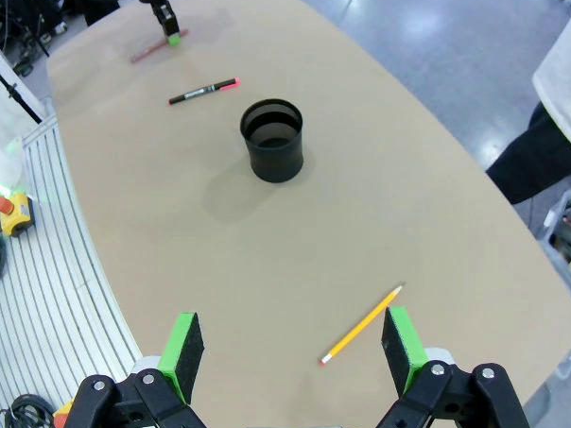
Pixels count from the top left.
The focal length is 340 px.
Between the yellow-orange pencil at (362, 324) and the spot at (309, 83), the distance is forty-two centimetres.
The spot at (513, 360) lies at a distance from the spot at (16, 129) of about two hundred twenty-one centimetres.
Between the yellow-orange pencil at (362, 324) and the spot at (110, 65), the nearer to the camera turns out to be the yellow-orange pencil at (362, 324).
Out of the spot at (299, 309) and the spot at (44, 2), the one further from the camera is the spot at (44, 2).
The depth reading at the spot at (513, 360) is forty centimetres.
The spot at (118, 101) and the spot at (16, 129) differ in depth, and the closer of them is the spot at (118, 101).
